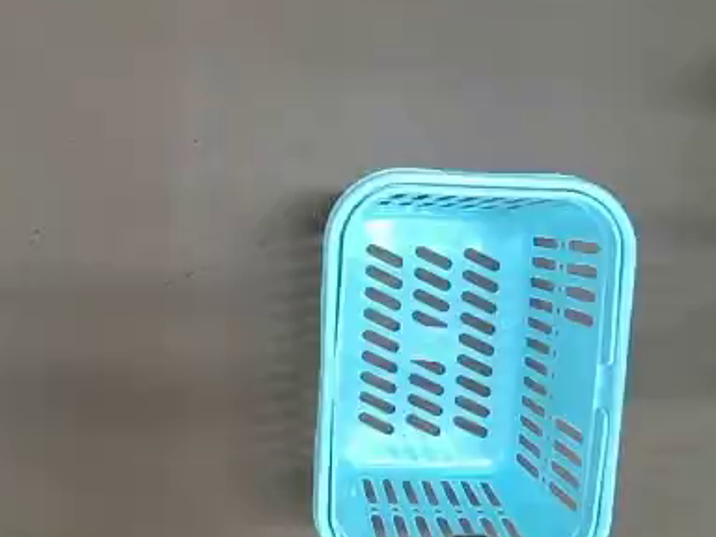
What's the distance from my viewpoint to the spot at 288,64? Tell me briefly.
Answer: It's 59.6 cm away.
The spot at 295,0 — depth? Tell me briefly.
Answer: The camera is 59.3 cm from the spot at 295,0.
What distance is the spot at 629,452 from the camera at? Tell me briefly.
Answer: Estimated at 65.4 cm.
